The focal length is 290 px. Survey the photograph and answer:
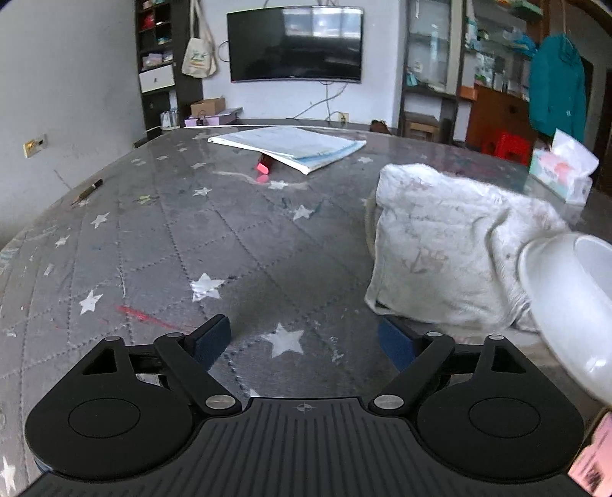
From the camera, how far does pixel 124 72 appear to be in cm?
163.0

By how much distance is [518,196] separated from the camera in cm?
34.0

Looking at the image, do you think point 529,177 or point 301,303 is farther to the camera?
point 529,177

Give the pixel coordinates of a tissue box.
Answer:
[562,172]

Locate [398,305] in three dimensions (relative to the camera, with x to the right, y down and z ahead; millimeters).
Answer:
(63, 37, 183)

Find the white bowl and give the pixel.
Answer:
(566, 306)

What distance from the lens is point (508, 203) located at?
1.061 feet

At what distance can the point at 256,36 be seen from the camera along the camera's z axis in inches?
70.70

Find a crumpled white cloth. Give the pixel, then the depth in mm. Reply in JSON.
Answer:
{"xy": [432, 245], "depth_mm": 247}

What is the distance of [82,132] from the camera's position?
1.410m

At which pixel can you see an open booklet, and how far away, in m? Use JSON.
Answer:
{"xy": [291, 147], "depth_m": 0.402}

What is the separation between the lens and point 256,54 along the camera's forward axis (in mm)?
1899

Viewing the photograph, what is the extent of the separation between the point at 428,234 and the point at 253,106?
241.1 cm

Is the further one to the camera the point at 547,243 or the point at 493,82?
the point at 493,82

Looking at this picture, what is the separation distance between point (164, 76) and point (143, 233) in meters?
2.295

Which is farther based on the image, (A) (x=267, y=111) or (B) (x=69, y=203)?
(A) (x=267, y=111)

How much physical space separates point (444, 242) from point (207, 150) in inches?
16.04

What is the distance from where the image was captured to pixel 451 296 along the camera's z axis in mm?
195

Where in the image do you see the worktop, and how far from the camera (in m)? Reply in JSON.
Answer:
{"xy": [191, 245], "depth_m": 0.242}

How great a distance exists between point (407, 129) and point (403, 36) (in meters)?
0.687

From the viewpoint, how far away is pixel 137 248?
0.239 meters

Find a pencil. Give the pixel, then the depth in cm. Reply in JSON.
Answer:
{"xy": [87, 192], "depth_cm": 34.1}

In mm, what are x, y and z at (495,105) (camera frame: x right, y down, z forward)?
(1561, -1193, 1735)
